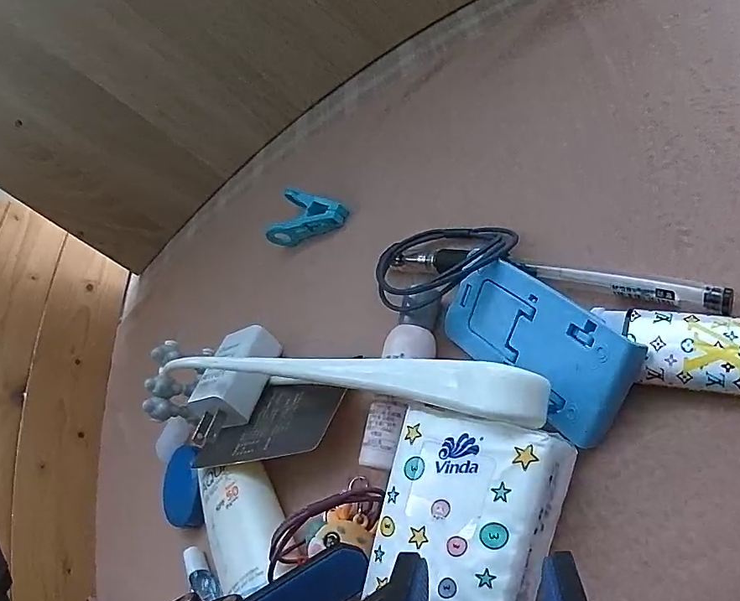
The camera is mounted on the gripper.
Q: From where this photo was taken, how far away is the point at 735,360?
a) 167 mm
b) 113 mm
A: b
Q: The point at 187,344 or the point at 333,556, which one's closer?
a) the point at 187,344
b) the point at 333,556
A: b
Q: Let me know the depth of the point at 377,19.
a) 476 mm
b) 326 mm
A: b
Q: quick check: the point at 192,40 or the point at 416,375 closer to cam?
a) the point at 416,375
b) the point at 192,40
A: a
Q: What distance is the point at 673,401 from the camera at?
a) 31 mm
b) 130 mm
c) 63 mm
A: b
